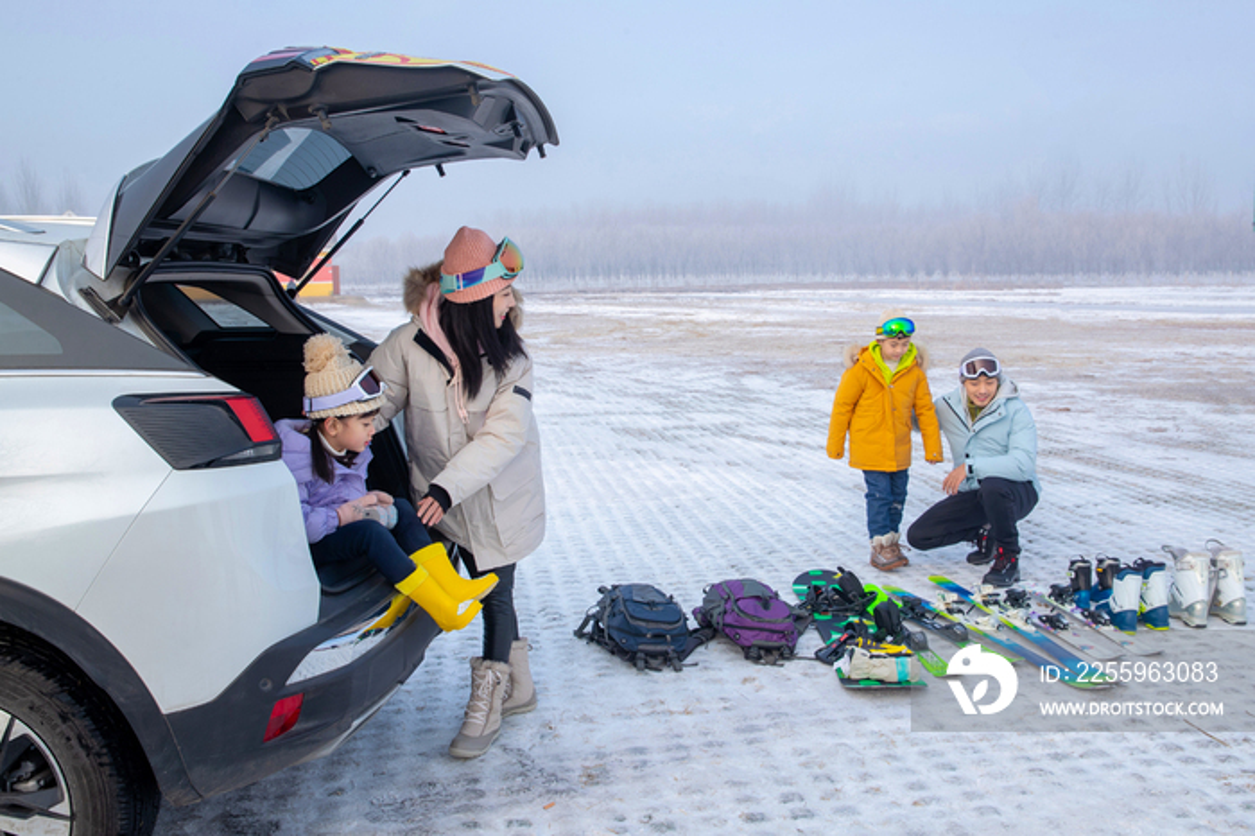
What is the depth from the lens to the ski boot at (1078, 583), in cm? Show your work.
Edges: (1080, 557), (1080, 608)
True size across the view ~ 25.0 cm
Size in the image = 608 - 557 = 51 px
Focal length ~ 800 px
Distance = focal length * true size / size in the image = 800 * 25.0 / 51 = 392.2 cm
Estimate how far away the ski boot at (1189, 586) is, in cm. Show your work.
Edges: (1187, 549), (1187, 625)
True size across the view ~ 35.8 cm
Size in the image = 625 - 549 = 76 px
Distance = focal length * true size / size in the image = 800 * 35.8 / 76 = 376.8 cm
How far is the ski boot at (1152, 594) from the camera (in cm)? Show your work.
Edges: (1149, 559), (1156, 629)
True size across the view ~ 32.5 cm
Size in the image = sqrt((1156 - 1149)**2 + (629 - 559)**2) = 70 px
Distance = focal length * true size / size in the image = 800 * 32.5 / 70 = 371.4 cm
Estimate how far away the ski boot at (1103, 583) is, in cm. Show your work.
Edges: (1109, 556), (1101, 611)
True size across the view ~ 26.8 cm
Size in the image = sqrt((1109 - 1101)**2 + (611 - 556)**2) = 56 px
Distance = focal length * true size / size in the image = 800 * 26.8 / 56 = 382.9 cm
